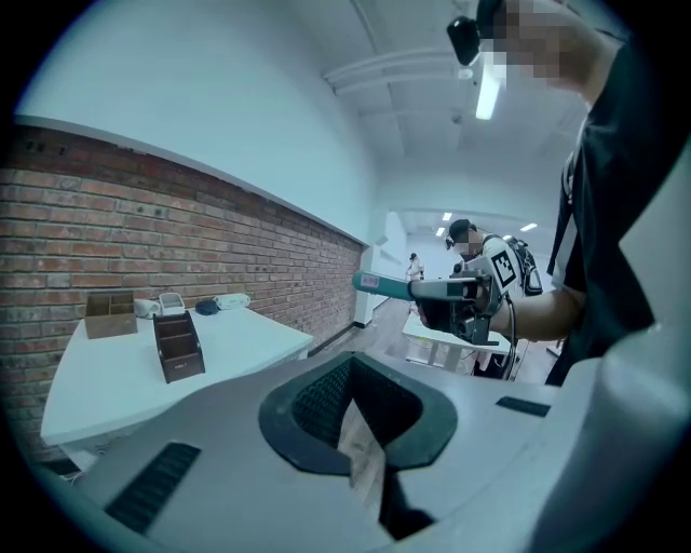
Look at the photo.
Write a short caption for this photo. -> People working with handheld gripper devices indoors
Guess how far the point at (379, 284) is from the lens. Use meters. -> 0.22
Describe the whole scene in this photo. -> A wide fisheye view shows a bright indoor room with a white table on the left holding brown organizers and a few small items. On the right, a person in dark clothing has a gripper-like device at their hand, and other people stand farther back near another white table. Ceiling lights run overhead, and part of a grey device fills the foreground.
Tell me the distance from the camera to the spot at pixel (325, 319). Use meters. -> 1.84
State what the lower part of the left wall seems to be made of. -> It seems to be made of reddish-brown bricks.
